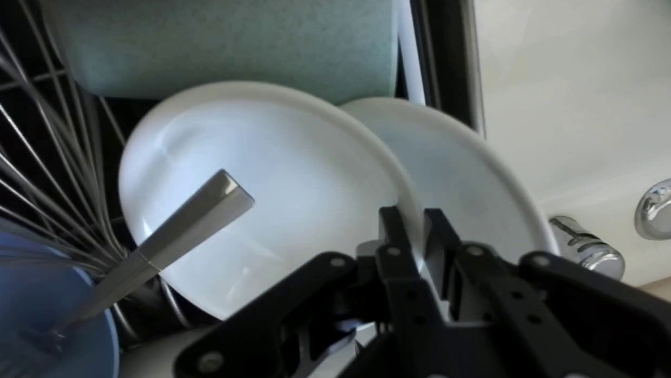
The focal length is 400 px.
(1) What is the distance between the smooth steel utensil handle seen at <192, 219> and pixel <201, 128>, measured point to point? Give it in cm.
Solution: Approx. 3.7 cm
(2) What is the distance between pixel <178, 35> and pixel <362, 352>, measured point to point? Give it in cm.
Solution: Approx. 11.8 cm
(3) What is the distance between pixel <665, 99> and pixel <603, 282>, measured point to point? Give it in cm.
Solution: Approx. 55.3 cm
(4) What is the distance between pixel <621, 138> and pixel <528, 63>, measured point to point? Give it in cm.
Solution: Approx. 17.9 cm
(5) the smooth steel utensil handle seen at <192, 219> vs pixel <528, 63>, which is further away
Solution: Pixel <528, 63>
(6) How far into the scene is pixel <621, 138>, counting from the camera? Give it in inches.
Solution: Approx. 20.6 in
